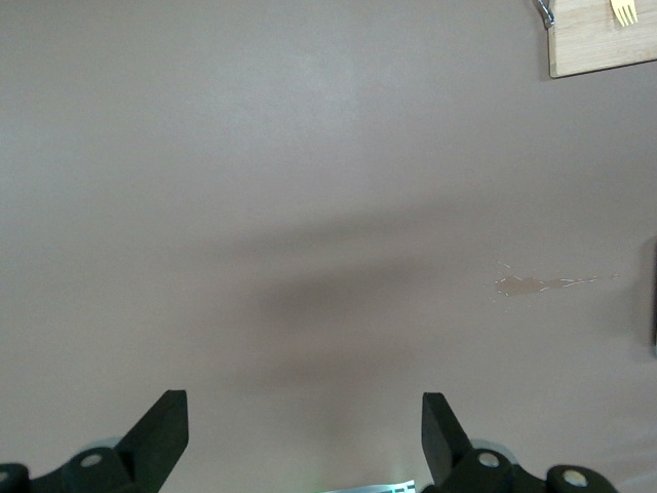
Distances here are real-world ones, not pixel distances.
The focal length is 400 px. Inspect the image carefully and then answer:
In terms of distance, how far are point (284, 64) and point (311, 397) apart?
48.2cm

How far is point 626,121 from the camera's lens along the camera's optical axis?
52.4 cm

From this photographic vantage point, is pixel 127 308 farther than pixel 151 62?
Yes

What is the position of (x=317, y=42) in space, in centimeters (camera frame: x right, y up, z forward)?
(-1.7, 26.0, 49.3)

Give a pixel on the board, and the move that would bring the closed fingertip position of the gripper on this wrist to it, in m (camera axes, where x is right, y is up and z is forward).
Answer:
(596,40), offset (0.344, 0.327, 0.332)

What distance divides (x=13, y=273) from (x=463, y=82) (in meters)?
0.673

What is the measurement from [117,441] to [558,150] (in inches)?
31.25

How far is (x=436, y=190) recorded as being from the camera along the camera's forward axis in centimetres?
54.3

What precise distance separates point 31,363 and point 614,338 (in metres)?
0.891

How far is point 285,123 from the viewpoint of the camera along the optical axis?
51.7 cm

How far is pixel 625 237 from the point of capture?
56.5cm

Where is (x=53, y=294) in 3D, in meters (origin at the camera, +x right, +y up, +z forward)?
(-0.403, -0.063, 0.571)

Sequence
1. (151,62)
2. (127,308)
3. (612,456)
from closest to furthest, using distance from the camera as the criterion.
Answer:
(151,62), (127,308), (612,456)

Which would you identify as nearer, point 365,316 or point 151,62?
point 151,62

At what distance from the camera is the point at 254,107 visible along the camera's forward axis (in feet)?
1.678

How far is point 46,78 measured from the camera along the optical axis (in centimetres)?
49.8

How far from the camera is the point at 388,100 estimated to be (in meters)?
0.512

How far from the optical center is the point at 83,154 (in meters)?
0.522
